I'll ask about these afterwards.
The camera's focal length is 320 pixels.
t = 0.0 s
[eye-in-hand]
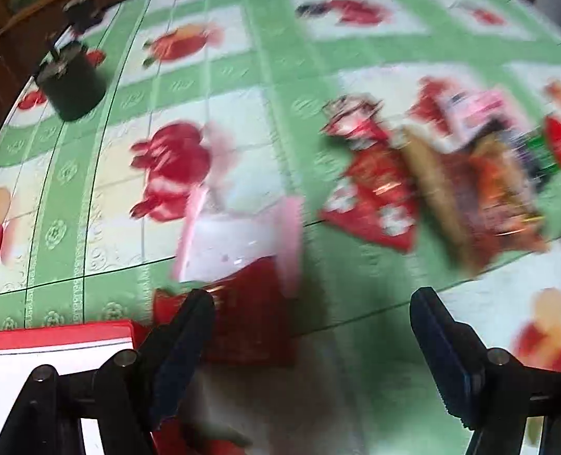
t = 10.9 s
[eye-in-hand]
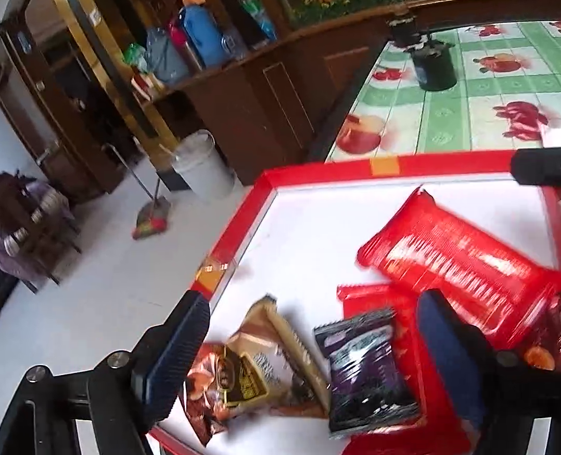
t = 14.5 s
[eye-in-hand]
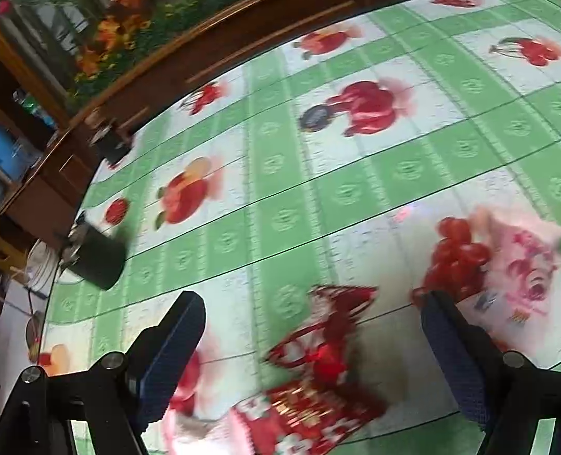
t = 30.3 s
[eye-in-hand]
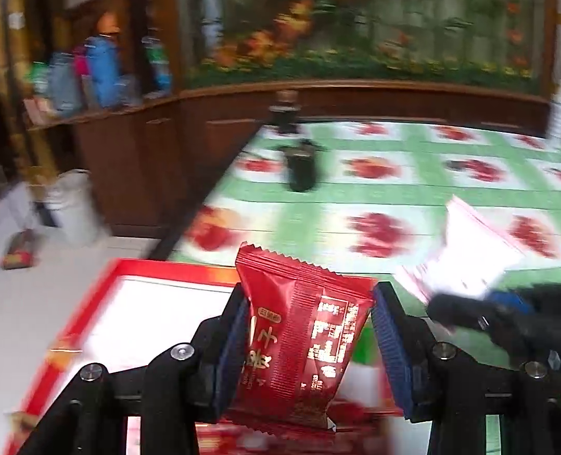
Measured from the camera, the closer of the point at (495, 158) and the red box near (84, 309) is the red box near (84, 309).
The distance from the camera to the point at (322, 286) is 11 cm.
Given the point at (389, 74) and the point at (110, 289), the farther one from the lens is the point at (389, 74).
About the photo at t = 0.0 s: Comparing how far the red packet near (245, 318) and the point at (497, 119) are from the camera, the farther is the point at (497, 119).
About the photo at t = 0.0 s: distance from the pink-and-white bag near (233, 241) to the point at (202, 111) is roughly 13 cm
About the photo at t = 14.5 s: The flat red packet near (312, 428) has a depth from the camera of 15 cm.
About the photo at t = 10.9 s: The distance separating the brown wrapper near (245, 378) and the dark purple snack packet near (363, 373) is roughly 7 cm.
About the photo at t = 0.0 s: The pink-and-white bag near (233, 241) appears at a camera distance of 16 cm.
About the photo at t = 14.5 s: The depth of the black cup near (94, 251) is 29 cm.
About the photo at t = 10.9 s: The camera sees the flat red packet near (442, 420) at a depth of 12 cm.
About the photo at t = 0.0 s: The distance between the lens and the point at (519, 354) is 13 cm.
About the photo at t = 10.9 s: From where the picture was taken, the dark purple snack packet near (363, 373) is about 14 cm away.
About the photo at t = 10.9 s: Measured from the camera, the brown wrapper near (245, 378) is 17 cm away.
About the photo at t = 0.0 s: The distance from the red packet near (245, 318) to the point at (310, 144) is 12 cm.
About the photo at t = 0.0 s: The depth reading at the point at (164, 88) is 26 cm.
